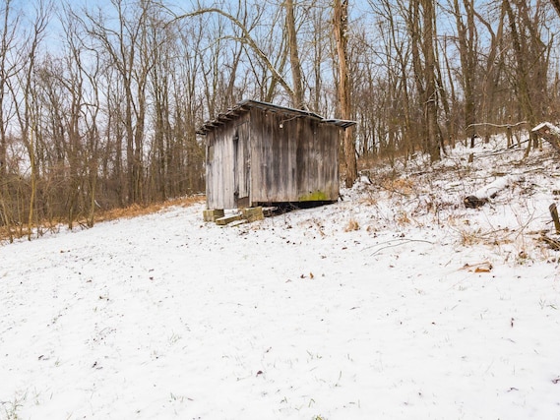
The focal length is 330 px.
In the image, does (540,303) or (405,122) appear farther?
(405,122)

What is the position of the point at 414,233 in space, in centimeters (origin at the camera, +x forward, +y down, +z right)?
(519, 36, 205)

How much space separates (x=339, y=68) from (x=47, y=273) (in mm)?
9746

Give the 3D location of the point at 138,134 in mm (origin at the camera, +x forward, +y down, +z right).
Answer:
(23282, -5366, -10050)

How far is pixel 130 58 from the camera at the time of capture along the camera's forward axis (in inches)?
901

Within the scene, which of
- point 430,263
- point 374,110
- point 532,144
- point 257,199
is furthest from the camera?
point 374,110

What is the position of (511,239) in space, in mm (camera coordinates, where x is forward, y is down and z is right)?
(4007, 344, 2688)

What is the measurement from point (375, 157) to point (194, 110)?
1371 centimetres

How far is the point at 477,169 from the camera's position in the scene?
31.3 feet

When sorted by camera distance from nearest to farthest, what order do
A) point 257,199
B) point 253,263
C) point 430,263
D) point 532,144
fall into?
point 430,263, point 253,263, point 257,199, point 532,144

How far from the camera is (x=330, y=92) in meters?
22.8

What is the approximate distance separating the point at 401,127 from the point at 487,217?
1549cm

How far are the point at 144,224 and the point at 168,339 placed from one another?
1035 cm

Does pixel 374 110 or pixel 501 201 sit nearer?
pixel 501 201

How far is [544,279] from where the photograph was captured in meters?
2.97

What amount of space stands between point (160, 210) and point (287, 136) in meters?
10.2

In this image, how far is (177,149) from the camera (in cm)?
2424

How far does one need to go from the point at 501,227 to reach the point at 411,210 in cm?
218

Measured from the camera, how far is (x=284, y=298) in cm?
365

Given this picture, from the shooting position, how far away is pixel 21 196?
42.3 ft

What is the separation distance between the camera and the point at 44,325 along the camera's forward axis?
12.0 feet

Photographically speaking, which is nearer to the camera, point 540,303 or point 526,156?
point 540,303

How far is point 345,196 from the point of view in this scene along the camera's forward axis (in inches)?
443
